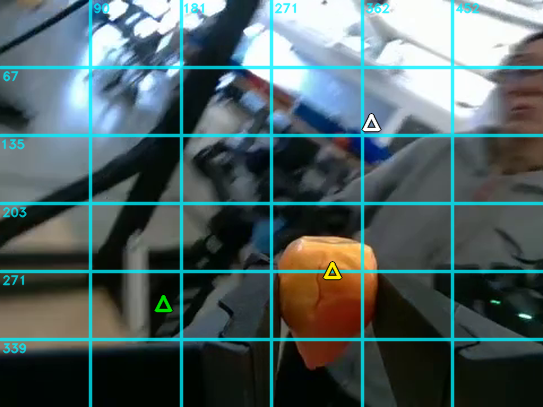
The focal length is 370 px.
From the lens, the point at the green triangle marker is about 66.7 centimetres away.
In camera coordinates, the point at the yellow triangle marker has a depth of 8.5 centimetres.
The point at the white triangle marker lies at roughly 468.5 centimetres from the camera.
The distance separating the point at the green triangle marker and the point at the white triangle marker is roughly 446.0 centimetres.
